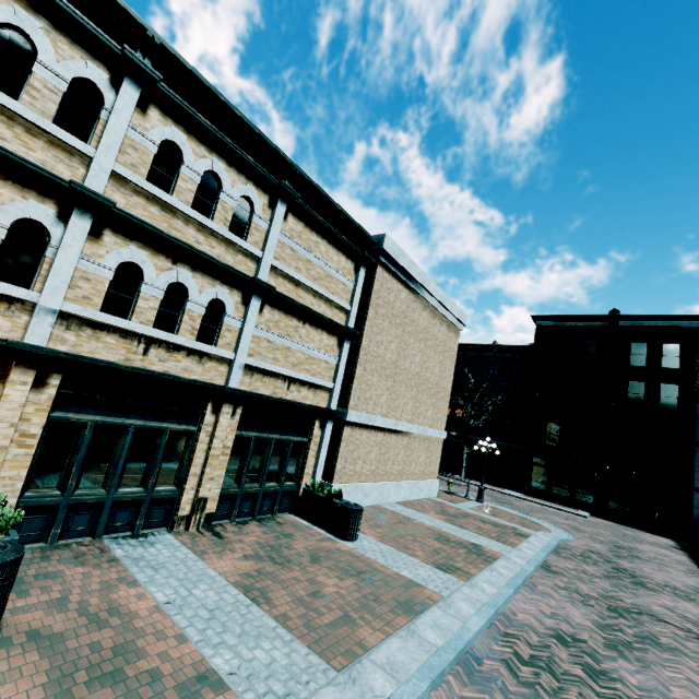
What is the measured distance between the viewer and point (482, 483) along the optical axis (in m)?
20.1

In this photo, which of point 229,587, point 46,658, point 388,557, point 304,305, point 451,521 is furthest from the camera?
point 451,521

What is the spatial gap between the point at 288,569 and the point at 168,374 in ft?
15.9

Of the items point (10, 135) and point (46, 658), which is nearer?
point (46, 658)

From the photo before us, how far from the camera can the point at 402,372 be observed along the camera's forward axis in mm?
15742

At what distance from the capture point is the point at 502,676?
554cm

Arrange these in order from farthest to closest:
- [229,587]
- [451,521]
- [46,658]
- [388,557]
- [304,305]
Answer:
[451,521]
[304,305]
[388,557]
[229,587]
[46,658]

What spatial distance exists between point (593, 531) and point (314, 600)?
65.9 feet

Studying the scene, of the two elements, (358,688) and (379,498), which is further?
(379,498)

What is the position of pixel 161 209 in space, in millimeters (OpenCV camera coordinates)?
(-3976, -2962, 7375)

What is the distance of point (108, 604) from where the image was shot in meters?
5.10

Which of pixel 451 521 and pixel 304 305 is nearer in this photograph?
pixel 304 305

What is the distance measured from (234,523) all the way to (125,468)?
323cm

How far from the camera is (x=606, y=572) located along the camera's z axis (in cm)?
1222

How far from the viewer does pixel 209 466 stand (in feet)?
27.5

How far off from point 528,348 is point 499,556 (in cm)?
2739

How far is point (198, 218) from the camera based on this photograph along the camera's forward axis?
7.93m

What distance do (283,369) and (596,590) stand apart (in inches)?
443

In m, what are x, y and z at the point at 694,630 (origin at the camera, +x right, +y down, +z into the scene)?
(8.75, 7.14, 8.88)

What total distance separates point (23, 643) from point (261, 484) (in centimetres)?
604

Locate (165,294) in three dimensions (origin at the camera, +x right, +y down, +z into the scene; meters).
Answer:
(-4.05, -1.22, 7.70)

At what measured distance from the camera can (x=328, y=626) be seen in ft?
18.6

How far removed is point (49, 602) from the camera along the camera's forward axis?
16.0 ft
